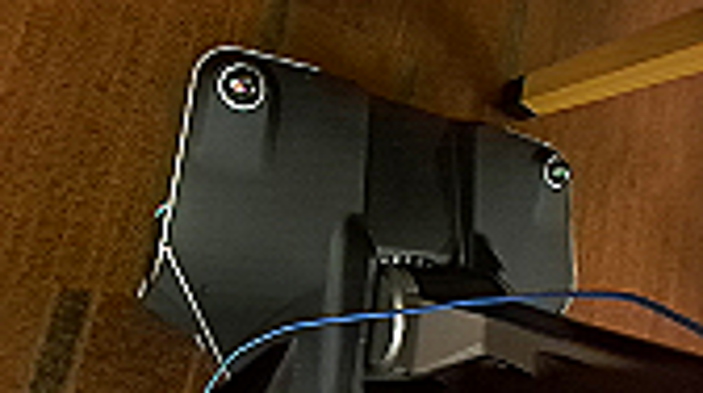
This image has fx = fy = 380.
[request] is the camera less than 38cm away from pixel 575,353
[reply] Yes
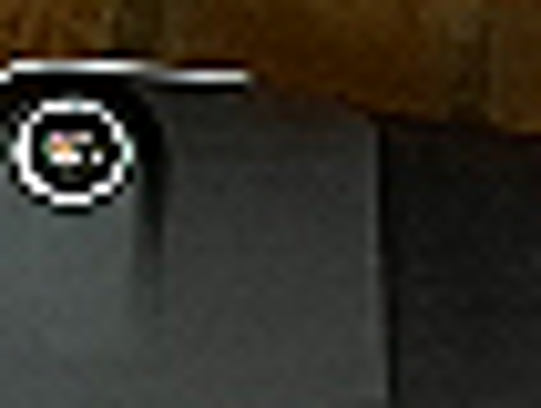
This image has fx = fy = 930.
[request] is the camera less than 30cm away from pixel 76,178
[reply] No
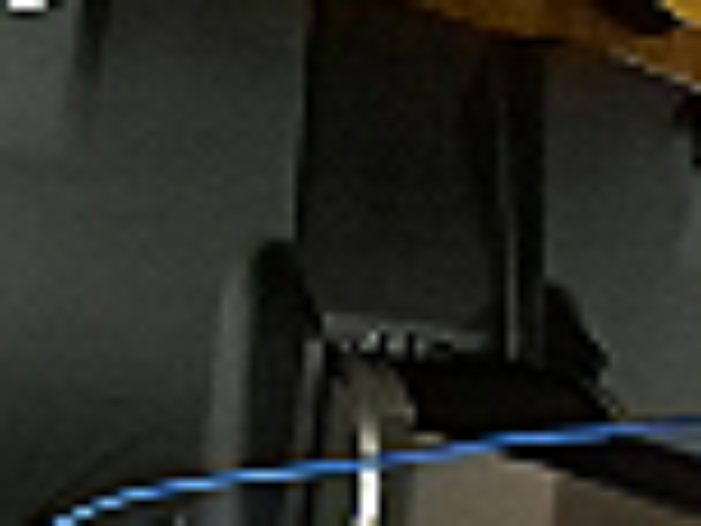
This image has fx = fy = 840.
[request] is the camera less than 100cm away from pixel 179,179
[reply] Yes
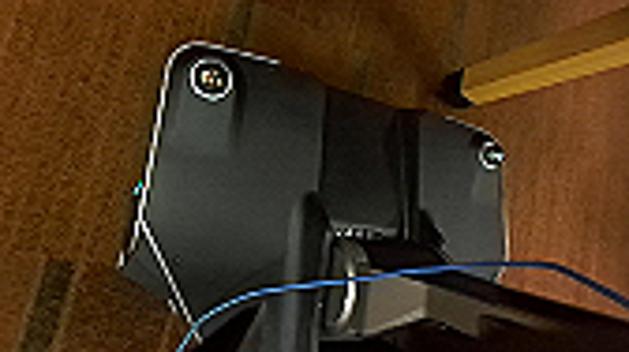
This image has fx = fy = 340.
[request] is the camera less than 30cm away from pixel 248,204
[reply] No
